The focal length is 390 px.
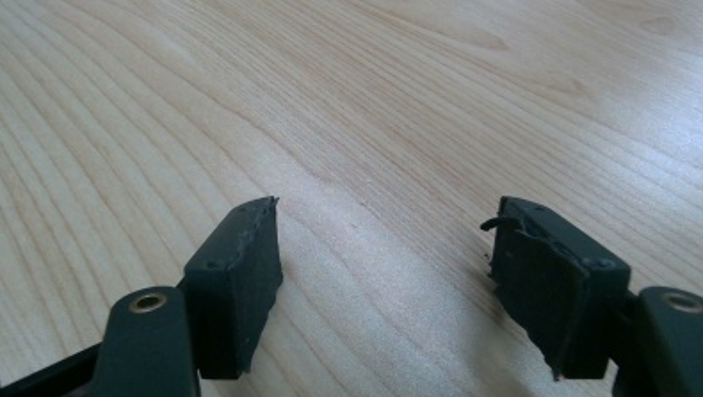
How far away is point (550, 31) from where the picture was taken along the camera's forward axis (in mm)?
161

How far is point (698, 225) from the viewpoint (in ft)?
0.37

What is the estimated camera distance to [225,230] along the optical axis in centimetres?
7.5

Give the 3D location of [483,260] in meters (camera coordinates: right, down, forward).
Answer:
(0.037, 0.018, 0.109)

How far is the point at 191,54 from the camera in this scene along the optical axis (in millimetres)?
156

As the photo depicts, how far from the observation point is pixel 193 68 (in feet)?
0.50

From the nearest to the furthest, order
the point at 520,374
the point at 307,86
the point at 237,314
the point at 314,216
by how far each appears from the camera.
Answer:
the point at 237,314, the point at 520,374, the point at 314,216, the point at 307,86

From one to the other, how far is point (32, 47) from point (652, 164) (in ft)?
0.78

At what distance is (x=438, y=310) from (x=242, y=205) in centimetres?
5.7

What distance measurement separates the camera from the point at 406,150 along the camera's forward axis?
0.425ft

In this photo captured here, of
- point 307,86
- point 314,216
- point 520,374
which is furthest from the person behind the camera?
point 307,86

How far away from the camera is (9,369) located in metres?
0.10

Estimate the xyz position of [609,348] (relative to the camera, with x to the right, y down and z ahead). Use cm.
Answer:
(4.5, 2.6, 6.7)

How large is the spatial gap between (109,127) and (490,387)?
145 millimetres

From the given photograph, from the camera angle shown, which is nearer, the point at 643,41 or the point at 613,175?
the point at 613,175

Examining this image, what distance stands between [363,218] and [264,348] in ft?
0.15

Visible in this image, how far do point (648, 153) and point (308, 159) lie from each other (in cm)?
11.4

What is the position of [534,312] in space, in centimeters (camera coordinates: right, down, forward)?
(3.7, 2.3, 7.7)

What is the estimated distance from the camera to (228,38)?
161mm

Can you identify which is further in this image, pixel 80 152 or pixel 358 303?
pixel 80 152

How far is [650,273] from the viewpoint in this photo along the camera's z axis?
0.349ft

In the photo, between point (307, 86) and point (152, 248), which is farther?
point (307, 86)

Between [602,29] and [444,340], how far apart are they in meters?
0.15
